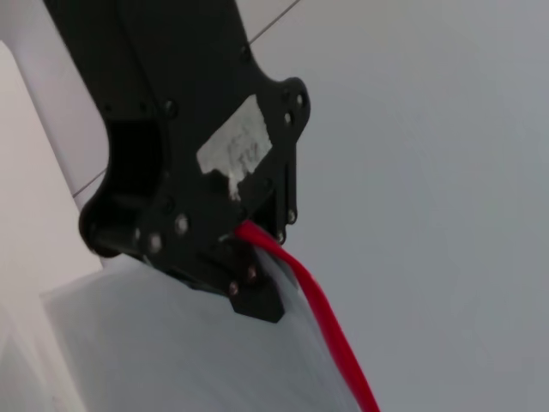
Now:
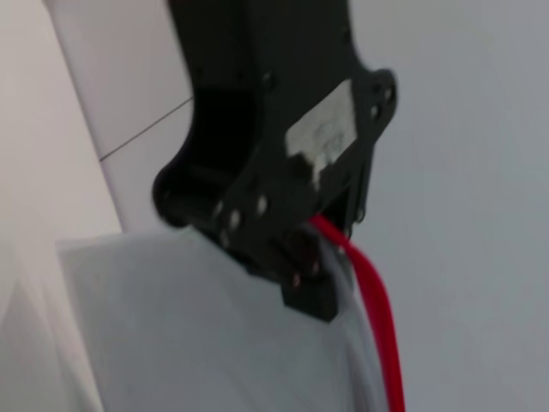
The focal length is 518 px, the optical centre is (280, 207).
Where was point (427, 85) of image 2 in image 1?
[378, 82]
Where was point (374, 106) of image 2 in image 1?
[286, 114]
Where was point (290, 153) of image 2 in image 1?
[204, 171]
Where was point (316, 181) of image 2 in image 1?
[234, 194]
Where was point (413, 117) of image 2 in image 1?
[369, 114]
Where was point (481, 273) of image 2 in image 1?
[447, 258]
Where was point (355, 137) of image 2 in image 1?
[271, 146]
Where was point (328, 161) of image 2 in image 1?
[247, 172]
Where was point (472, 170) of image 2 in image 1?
[429, 159]
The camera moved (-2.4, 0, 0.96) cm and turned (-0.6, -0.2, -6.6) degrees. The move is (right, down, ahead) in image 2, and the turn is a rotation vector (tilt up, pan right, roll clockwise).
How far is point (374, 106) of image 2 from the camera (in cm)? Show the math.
Match in image 1: (286, 114)
Lens distortion: small
Without the rotation = (286, 114) rotated by (0.6, 0.2, 6.6) degrees = (299, 110)
Parallax in x = 299 - 374 = -75 px
Pixels from centre = 299 - 280 = 19 px
Depth = (focal length × move right - pixels from centre × move ahead) / parallax = (518 × (-2.4) - 19 × 0.96) / (-75) = (-1243.2 - 18.24) / (-75) = -1261.44 / (-75) = 16.8 cm
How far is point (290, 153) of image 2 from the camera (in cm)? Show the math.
Match in image 1: (204, 171)
Lens distortion: small
Without the rotation = (204, 171) rotated by (0.6, 0.2, 6.6) degrees = (211, 157)
Parallax in x = 211 - 290 = -79 px
Pixels from centre = 211 - 280 = -69 px
Depth = (focal length × move right - pixels from centre × move ahead) / parallax = (518 × (-2.4) - (-69) × 0.96) / (-79) = (-1243.2 - (-66.24)) / (-79) = -1176.96 / (-79) = 14.9 cm
